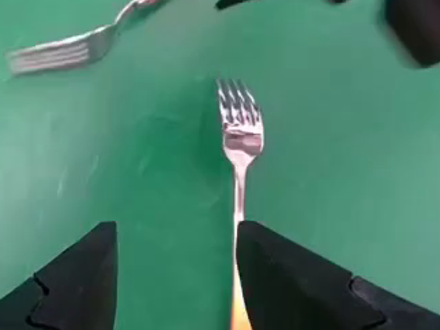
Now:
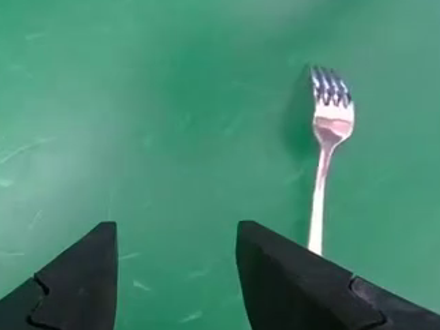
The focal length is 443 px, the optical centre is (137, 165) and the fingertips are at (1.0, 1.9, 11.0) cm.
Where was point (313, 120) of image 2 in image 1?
[224, 141]
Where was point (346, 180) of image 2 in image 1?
[265, 194]
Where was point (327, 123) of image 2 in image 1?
[238, 140]
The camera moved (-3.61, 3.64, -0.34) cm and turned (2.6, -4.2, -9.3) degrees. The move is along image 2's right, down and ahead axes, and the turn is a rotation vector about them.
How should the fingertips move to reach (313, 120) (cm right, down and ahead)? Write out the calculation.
Match in image 1: (224, 141)
Lens distortion: small
Without the rotation = (224, 141) rotated by (-2.6, 4.2, 9.3) degrees = (259, 178)
Disparity in y = 178 - 120 = 58 px
Pixels from centre = 178 - 165 = 13 px
Depth = (focal length · move down - pixels from centre · move ahead) / disparity = (443 · 3.64 - 13 · (-0.34)) / 58 = (1612.52 - (-4.42)) / 58 = 1616.94 / 58 = 27.9 cm
Right of the camera = (x - centre x) · depth / focal length = (313 - 137) · 27.9 / 443 = 11.1 cm
Down from the camera = (y - centre y) · depth / focal length = (120 - 165) · 27.9 / 443 = -2.8 cm
From the fingertips = (right, down, depth) - fingertips = (11.1, -2.8, 27.9) - (1.0, 1.9, 11.0) = (10.1, -4.7, 16.9) cm
Is that point where the fingertips would close? no
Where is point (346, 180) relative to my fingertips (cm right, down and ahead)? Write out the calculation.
Match in image 1: (265, 194)
Lens distortion: small
Without the rotation = (265, 194) rotated by (-2.6, 4.2, 9.3) degrees = (293, 239)
Disparity in y = 239 - 180 = 59 px
Pixels from centre = 239 - 165 = 74 px
Depth = (focal length · move down - pixels from centre · move ahead) / disparity = (443 · 3.64 - 74 · (-0.34)) / 59 = (1612.52 - (-25.16)) / 59 = 1637.68 / 59 = 27.8 cm
Right of the camera = (x - centre x) · depth / focal length = (346 - 137) · 27.8 / 443 = 13.1 cm
Down from the camera = (y - centre y) · depth / focal length = (180 - 165) · 27.8 / 443 = 0.9 cm
From the fingertips = (right, down, depth) - fingertips = (13.1, 0.9, 27.8) - (1.0, 1.9, 11.0) = (12.1, -1.0, 16.8) cm
Is that point where the fingertips would close? no
